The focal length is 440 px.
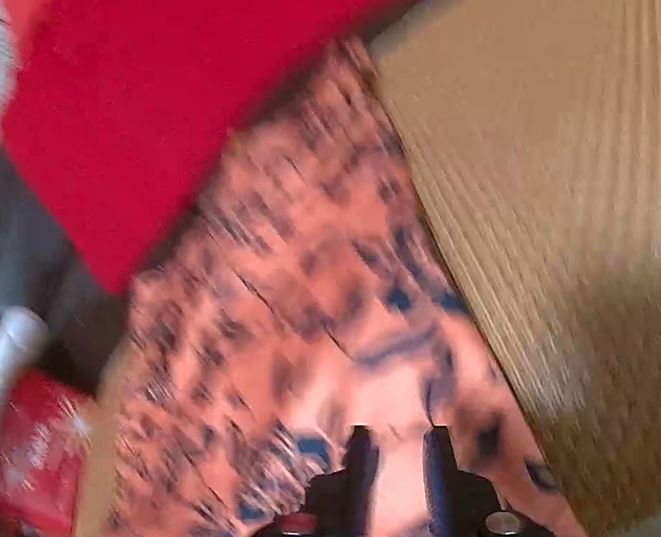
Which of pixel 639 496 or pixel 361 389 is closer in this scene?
pixel 639 496

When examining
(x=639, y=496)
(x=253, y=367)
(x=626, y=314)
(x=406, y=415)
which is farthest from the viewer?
(x=253, y=367)

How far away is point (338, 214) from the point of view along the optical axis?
29.6cm

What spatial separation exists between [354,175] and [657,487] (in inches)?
10.27

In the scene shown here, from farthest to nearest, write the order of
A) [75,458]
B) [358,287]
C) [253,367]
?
1. [75,458]
2. [253,367]
3. [358,287]

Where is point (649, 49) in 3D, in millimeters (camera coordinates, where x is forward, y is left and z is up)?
(168, -159, 123)

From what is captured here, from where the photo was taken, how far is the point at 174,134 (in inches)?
22.61

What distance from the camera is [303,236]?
1.037ft

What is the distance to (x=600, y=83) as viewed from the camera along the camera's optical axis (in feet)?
0.614

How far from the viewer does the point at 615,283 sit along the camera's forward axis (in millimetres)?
150

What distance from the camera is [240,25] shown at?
493mm

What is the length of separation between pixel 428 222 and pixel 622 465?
6.37 inches

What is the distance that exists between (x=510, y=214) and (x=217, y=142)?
1.485 ft

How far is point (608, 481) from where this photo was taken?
0.416 feet

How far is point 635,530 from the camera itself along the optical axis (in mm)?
113

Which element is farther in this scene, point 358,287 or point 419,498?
point 358,287

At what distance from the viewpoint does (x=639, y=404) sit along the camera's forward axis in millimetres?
128

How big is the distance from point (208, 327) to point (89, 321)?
1.730 feet

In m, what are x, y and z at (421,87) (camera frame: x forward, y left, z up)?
(0.316, -0.065, 0.140)

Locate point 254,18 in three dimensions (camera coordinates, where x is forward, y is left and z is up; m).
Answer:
(0.485, 0.103, 0.311)

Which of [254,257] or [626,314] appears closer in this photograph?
[626,314]

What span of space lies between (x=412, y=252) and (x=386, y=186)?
0.061 metres

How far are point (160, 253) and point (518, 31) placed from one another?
580 mm
